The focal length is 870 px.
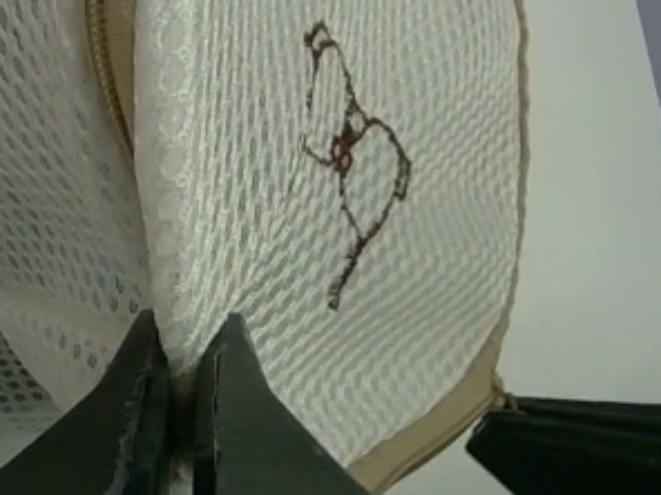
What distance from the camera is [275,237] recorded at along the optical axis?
0.457ft

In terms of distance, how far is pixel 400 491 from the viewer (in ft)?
1.383

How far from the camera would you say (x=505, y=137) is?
0.711ft

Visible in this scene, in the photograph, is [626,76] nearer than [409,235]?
No

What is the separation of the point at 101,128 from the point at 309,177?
44 millimetres

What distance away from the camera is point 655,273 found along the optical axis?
2.247 ft

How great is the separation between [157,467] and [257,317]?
0.055 metres

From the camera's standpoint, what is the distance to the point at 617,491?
0.208 meters

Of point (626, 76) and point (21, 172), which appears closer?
point (21, 172)

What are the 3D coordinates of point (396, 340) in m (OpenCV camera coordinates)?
(0.013, 0.018, 0.181)

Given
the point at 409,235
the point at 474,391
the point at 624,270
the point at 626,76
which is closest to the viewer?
the point at 409,235

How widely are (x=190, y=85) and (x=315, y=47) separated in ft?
0.147

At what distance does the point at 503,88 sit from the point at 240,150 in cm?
10.6

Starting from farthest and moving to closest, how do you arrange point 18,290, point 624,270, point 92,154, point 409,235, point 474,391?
point 624,270 > point 474,391 > point 409,235 > point 18,290 > point 92,154

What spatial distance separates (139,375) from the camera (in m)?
0.109

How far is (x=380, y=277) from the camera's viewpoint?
0.173 metres

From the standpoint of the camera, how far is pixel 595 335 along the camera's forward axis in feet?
1.955

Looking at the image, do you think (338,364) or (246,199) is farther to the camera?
(338,364)

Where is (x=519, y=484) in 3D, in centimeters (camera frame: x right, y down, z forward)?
(4.6, 5.8, 22.5)

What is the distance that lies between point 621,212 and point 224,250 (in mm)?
583

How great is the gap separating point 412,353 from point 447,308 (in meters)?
0.017

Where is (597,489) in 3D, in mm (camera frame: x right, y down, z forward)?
(61, 56, 212)

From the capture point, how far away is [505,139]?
21.7cm
